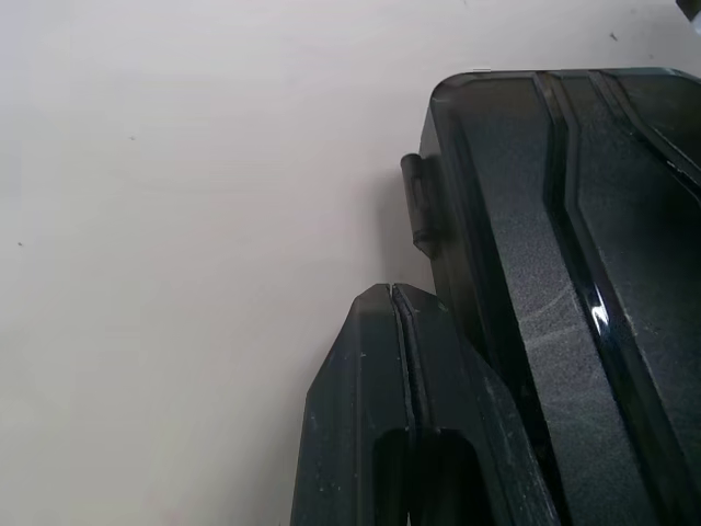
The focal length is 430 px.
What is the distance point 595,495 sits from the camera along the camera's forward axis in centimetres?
6.2

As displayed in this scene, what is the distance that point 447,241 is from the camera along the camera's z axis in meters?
0.10

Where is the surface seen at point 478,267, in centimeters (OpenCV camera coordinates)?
(2.4, 0.0, 8.3)

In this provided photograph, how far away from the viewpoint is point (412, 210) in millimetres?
110

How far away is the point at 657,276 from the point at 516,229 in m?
0.03

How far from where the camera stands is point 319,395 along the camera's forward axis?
6.3 centimetres

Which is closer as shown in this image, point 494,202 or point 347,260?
point 494,202

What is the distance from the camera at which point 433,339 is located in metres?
0.07

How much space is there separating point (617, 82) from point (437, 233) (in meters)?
0.06

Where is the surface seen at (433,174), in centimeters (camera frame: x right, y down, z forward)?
(2.0, -2.3, 10.8)

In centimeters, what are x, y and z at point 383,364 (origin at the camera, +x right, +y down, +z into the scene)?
(0.5, 1.5, 6.5)

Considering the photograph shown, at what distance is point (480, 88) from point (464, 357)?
0.07 meters

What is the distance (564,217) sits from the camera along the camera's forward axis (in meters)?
0.09

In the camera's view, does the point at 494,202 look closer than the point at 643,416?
No

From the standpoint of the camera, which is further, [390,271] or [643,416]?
[390,271]

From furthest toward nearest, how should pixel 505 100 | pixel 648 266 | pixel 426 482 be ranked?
pixel 505 100 > pixel 648 266 > pixel 426 482

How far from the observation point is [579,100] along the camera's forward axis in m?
0.11

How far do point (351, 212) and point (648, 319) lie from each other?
74 millimetres

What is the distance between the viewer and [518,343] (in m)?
0.07

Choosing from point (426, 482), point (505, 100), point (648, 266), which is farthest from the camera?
point (505, 100)

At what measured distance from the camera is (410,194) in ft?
0.37

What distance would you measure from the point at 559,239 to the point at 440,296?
0.03 m

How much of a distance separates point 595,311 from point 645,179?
3.9 centimetres
